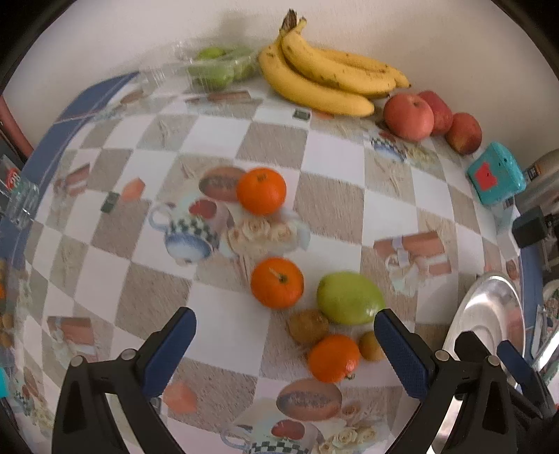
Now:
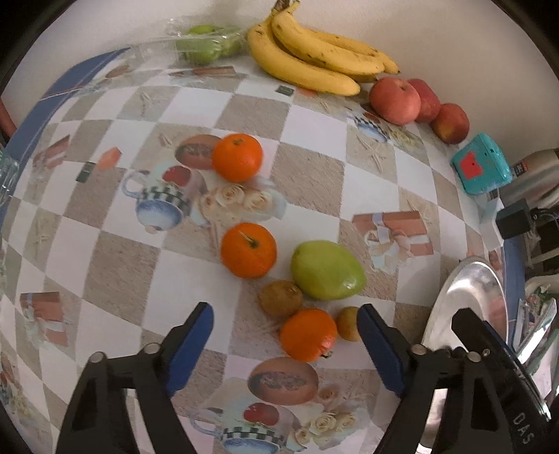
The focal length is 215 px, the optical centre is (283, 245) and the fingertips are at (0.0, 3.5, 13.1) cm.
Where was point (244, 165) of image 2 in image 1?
[268, 200]
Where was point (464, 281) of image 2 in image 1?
[482, 296]
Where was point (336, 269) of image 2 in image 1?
[359, 296]
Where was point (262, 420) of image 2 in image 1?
[289, 435]
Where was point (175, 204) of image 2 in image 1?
[203, 238]
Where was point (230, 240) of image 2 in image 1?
[260, 276]
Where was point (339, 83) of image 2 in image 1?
[353, 104]
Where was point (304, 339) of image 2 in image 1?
[330, 362]
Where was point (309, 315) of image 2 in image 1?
[334, 340]
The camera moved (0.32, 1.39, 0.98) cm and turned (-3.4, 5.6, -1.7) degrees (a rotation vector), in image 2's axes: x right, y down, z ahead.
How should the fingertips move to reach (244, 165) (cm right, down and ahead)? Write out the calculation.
Same point in image 1: (268, 200)
Lens distortion: too large to triangulate
Depth ≈ 14.7 cm
Right of the camera ≈ -2.8 cm
Down from the camera ≈ -5.9 cm
Offset = (right, down, depth) - fingertips = (-2.8, -5.9, 14.7) - (0.0, 3.5, 13.1) = (-2.8, -9.4, 1.6) cm
Between the fingers? no
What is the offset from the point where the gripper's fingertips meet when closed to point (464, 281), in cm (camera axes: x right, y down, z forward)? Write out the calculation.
Same point in image 1: (482, 296)
Lens distortion: too large to triangulate
Depth ≈ 18.6 cm
Right of the camera ≈ 21.7 cm
Down from the camera ≈ 4.3 cm
Offset = (right, down, depth) - fingertips = (21.7, 4.3, 18.6) - (0.0, 3.5, 13.1) = (21.7, 0.8, 5.5) cm
Between the fingers? no
